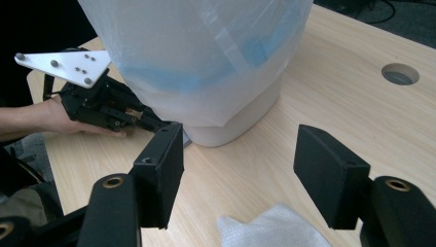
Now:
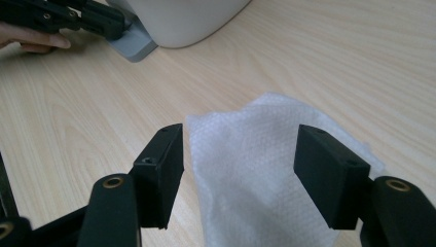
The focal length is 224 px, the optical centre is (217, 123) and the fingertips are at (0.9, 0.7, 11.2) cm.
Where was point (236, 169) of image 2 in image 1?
out of view
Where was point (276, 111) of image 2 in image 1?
[284, 229]
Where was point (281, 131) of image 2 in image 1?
[287, 243]
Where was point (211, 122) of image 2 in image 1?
[237, 233]
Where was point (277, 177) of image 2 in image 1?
out of view
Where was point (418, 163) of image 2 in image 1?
out of view
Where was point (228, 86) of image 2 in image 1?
[248, 189]
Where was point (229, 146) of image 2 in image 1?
out of view
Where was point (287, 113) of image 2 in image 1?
[292, 231]
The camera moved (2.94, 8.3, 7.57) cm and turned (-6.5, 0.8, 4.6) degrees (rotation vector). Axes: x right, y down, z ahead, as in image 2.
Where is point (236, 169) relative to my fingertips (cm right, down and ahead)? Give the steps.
Match in image 1: out of view, so can't triangulate
Depth ≈ 16.0 cm
Right of the camera = (x - centre x) * depth / focal length = (236 - 217) * 16.0 / 224 = 1.4 cm
Down from the camera = (y - centre y) * depth / focal length = (169 - 123) * 16.0 / 224 = 3.3 cm
Offset = (right, down, depth) - fingertips = (1.4, 3.3, 16.0) - (0.9, 0.7, 11.2) = (0.5, 2.6, 4.8) cm
Between the fingers? no
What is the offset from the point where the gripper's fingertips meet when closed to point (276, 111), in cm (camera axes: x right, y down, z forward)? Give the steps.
Match in image 1: (284, 229)
Lens distortion: small
Corrected for the turn = (284, 229) rotated by (6.5, -0.8, -4.6) degrees = (285, 194)
Disparity in y = 194 - 111 = 83 px
Pixels from centre = 194 - 123 = 71 px
Depth = (focal length * move down - pixels from centre * move ahead) / disparity = (224 * 8.3 - 71 * 7.57) / 83 = (1859.2 - 537.47) / 83 = 1321.73 / 83 = 15.9 cm
Right of the camera = (x - centre x) * depth / focal length = (276 - 217) * 15.9 / 224 = 4.2 cm
Down from the camera = (y - centre y) * depth / focal length = (111 - 123) * 15.9 / 224 = -0.9 cm
Offset = (right, down, depth) - fingertips = (4.2, -0.9, 15.9) - (0.9, 0.7, 11.2) = (3.3, -1.6, 4.7) cm
Between the fingers? no
